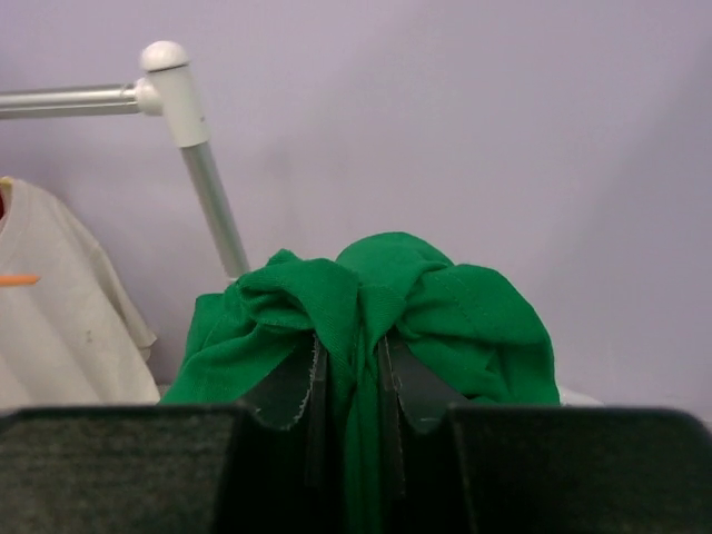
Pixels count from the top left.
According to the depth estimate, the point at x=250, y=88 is 49.0 cm from the camera.
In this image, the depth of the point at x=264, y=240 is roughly 60.1 cm.
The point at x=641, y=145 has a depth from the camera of 45.9 cm.
